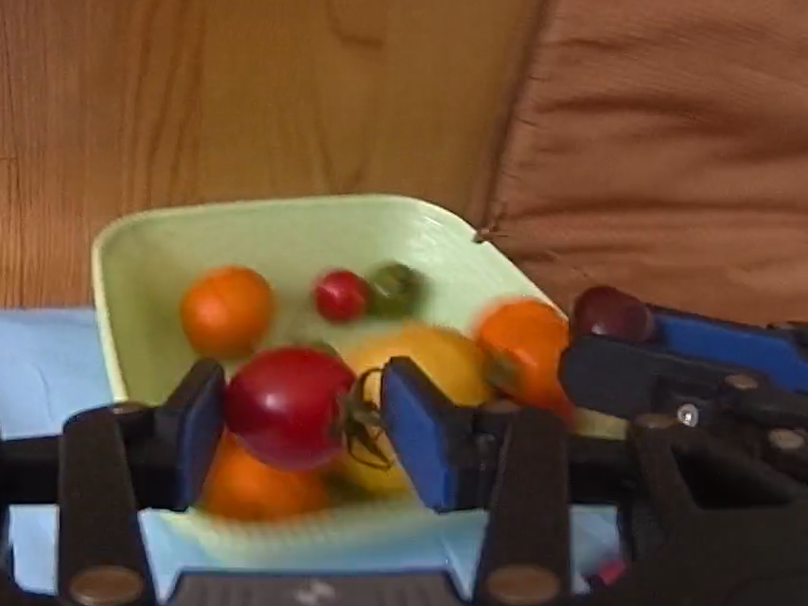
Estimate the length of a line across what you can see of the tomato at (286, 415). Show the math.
Actual size ≈ 2.7 cm
Opposite edges: (280, 469), (294, 345)
Size in the image = √((294 − 280)² + (469 − 345)²) = 125 px
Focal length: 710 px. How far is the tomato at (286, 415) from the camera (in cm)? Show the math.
Distance = focal length × actual size / size in the image = 710 × 2.7 / 125 = 15.3 cm
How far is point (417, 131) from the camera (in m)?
0.37
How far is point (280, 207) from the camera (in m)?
0.33
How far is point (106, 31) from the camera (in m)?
0.30
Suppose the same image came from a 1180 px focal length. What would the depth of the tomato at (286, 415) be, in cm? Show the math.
Distance = focal length × actual size / size in the image = 1180 × 2.7 / 125 = 25.5 cm
